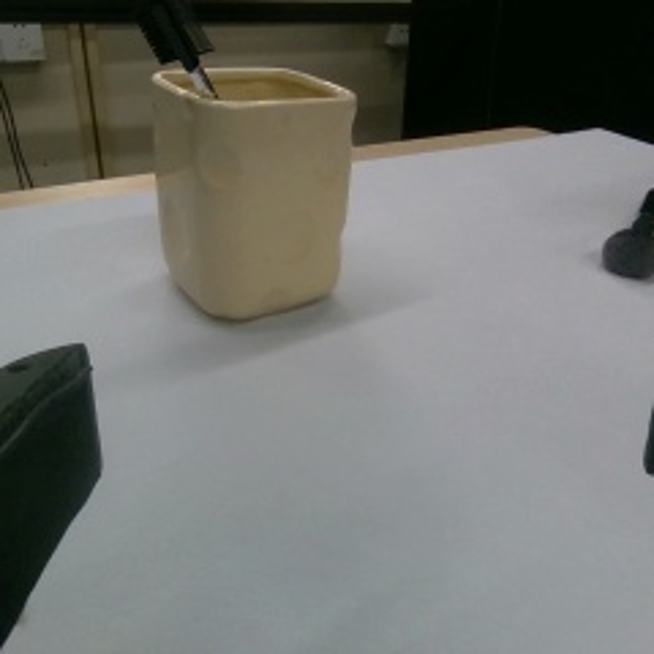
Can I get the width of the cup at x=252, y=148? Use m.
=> Approximately 0.094 metres.
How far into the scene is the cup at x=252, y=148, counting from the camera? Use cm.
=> Looks like 25.2 centimetres.
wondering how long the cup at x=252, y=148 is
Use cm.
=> Around 13.5 centimetres, longest side.
